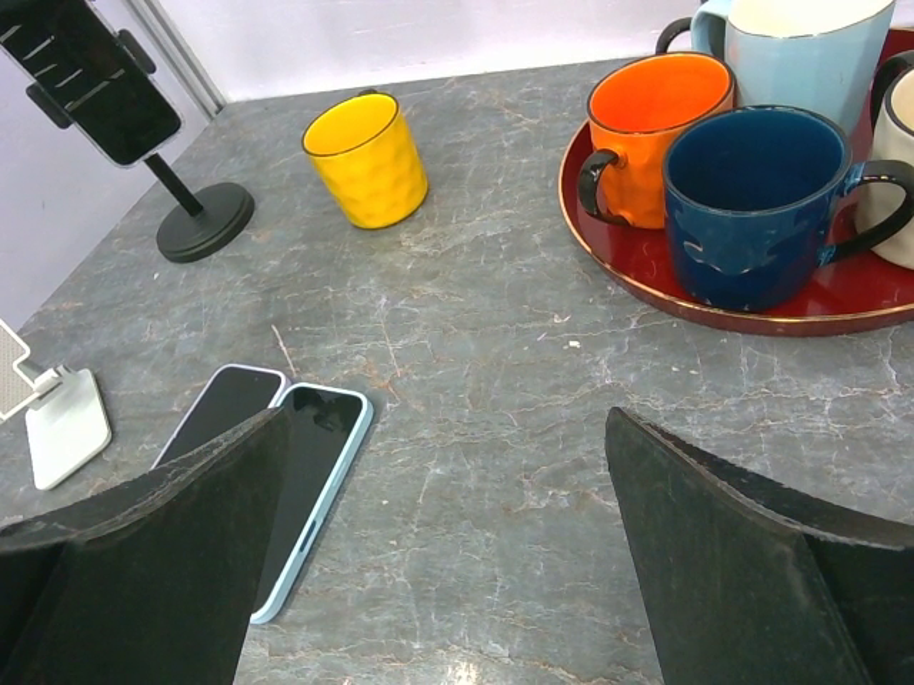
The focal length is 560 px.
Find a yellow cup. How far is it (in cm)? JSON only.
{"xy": [360, 146], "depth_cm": 43.4}
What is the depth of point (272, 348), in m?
0.454
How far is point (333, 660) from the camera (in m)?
0.291
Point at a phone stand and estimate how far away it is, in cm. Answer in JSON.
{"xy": [67, 427], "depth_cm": 46.4}
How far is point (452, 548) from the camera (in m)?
0.308
